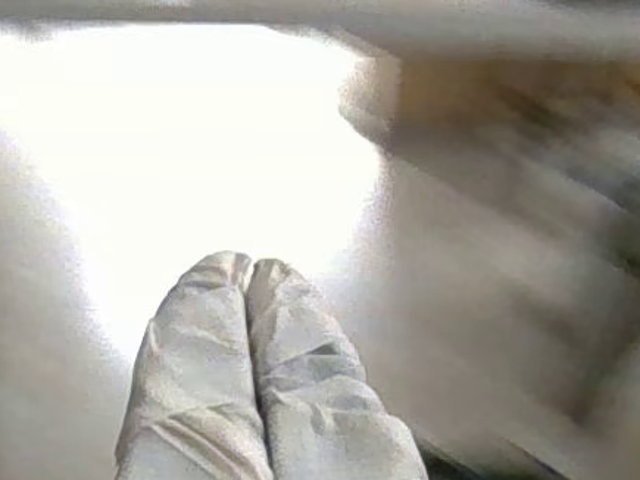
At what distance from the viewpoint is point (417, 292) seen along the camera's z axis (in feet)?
7.176

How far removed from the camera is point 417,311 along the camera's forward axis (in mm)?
2118

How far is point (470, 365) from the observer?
1.975 m

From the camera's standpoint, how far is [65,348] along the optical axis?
5.861 feet
